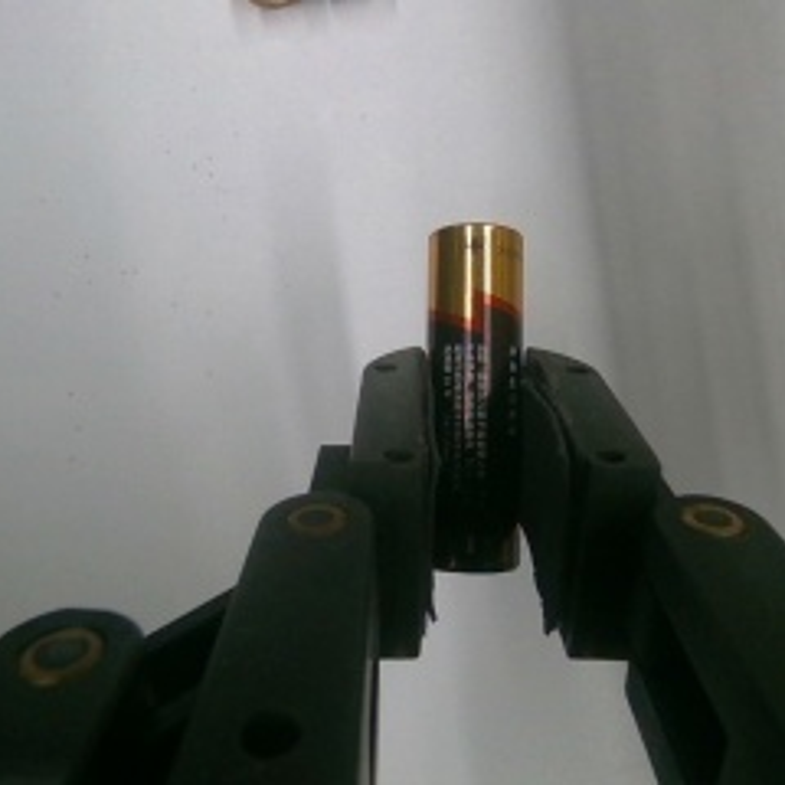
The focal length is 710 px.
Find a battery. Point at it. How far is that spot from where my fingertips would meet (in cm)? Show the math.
Where the fingertips would meet: pixel (473, 433), depth ~ 11.2 cm
Battery: pixel (472, 250), depth ~ 10.5 cm
Forward = object depth - fingertip depth = 10.5 - 11.2 = -0.7 cm
Right of the fingertips ~ -0.1 cm
Down from the fingertips ~ -2.7 cm
Total distance = sqrt(forward**2 + right**2 + down**2) = sqrt((-0.7)**2 + (-0.1)**2 + (-2.7)**2) = 2.8 cm
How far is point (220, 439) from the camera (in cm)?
16.6
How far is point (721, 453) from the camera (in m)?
0.173
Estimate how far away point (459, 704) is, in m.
0.175
